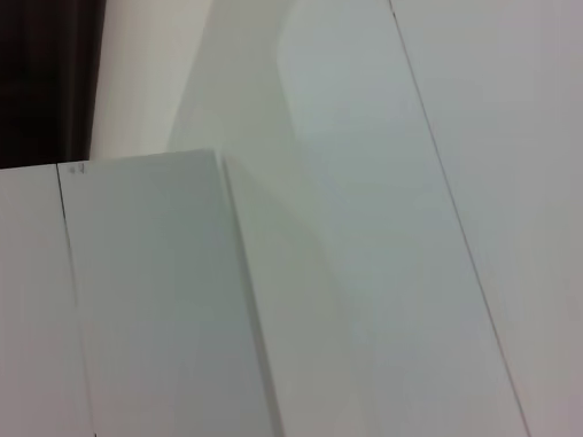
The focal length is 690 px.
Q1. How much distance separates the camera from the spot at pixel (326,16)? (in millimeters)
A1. 1004 mm.

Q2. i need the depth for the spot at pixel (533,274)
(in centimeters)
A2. 66.6 cm.

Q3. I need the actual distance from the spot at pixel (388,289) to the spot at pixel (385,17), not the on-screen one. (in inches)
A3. 13.7 in.

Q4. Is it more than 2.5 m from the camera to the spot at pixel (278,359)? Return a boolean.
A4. False

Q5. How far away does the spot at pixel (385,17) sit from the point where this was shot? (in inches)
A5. 33.9 in.

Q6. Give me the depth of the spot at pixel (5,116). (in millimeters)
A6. 3684 mm.

